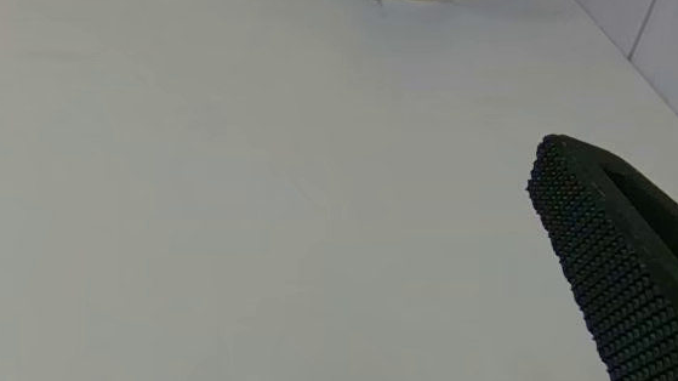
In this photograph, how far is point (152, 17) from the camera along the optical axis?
18.16 inches

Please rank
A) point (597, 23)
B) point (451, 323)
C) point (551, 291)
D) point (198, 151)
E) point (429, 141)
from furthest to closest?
point (597, 23), point (429, 141), point (198, 151), point (551, 291), point (451, 323)

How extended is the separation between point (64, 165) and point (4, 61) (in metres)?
0.103

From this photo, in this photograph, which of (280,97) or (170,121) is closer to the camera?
(170,121)

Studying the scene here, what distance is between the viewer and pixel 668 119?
0.442 metres

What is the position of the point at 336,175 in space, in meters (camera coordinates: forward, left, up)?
(0.362, 0.003, 0.007)

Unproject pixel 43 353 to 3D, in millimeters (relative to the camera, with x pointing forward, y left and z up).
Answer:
(255, 100, -56)

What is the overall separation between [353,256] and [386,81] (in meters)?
0.143

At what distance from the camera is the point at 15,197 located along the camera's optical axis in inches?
12.43

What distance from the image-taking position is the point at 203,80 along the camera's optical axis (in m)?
0.410

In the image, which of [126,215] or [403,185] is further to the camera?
[403,185]

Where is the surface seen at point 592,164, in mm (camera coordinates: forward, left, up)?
(122, -35, 4)

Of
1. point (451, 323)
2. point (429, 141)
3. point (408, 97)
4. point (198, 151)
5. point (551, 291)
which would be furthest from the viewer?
point (408, 97)

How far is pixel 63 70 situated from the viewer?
0.401 meters

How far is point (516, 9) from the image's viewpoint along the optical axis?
52.9 centimetres

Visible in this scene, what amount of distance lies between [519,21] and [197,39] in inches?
7.92

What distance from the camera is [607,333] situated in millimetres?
113

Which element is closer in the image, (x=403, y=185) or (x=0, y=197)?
(x=0, y=197)

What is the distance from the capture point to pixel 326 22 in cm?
48.2

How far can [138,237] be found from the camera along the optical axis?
1.014ft

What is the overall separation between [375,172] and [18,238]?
16.0 centimetres

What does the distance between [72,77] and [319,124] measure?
5.18 inches

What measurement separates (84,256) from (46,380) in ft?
0.200
